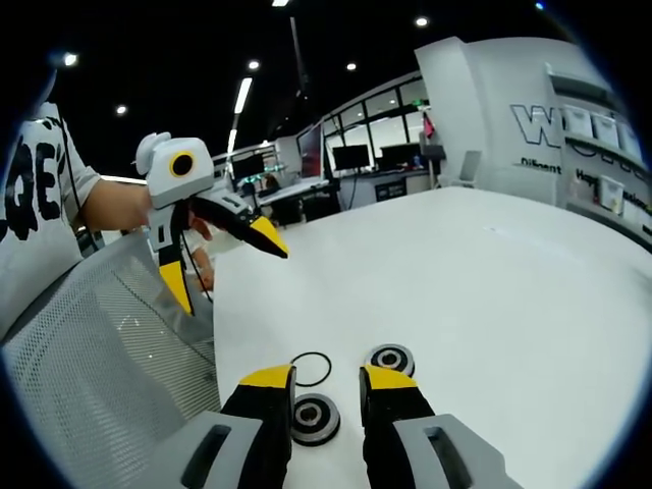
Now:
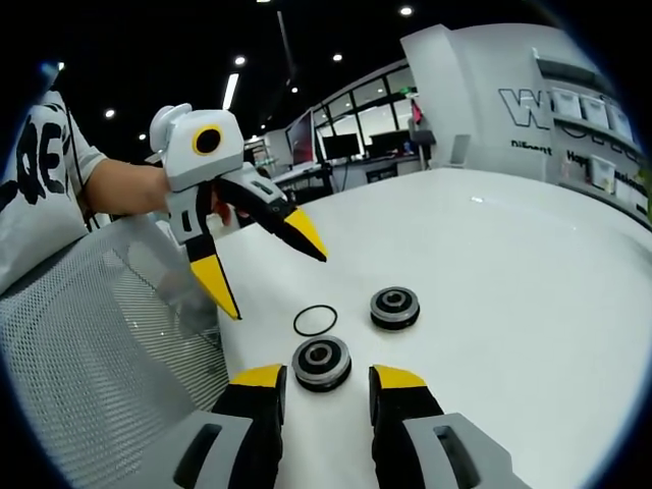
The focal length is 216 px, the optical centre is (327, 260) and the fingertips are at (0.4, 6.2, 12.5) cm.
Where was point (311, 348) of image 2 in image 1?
[301, 407]
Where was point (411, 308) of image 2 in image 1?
[406, 368]
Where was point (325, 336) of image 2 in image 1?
[317, 393]
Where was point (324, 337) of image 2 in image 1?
[316, 395]
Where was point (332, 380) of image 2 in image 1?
[322, 438]
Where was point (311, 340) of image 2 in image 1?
[303, 396]
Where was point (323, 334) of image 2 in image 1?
[316, 387]
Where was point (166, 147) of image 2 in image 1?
[149, 170]
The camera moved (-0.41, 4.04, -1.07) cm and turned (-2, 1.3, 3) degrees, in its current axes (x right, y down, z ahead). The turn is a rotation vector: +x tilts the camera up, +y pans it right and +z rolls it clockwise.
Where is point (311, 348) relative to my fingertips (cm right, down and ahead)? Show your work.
Match in image 1: (301, 407)
Lens distortion: too large to triangulate
Depth by eye ≈ 14.7 cm
Right of the camera ≈ -1.2 cm
Down from the camera ≈ 6.4 cm
Offset = (right, down, depth) - fingertips = (-1.2, 6.4, 14.7) - (0.4, 6.2, 12.5) = (-1.6, 0.2, 2.2) cm
Would closing now pinch that exact spot? no
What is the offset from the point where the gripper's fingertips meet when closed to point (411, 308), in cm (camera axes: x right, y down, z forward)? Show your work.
Match in image 1: (406, 368)
Lens distortion: too large to triangulate
Depth by eye ≈ 16.1 cm
Right of the camera ≈ 6.7 cm
Down from the camera ≈ 3.8 cm
Offset = (right, down, depth) - fingertips = (6.7, 3.8, 16.1) - (0.4, 6.2, 12.5) = (6.3, -2.4, 3.6) cm
Would closing now pinch that exact spot? no
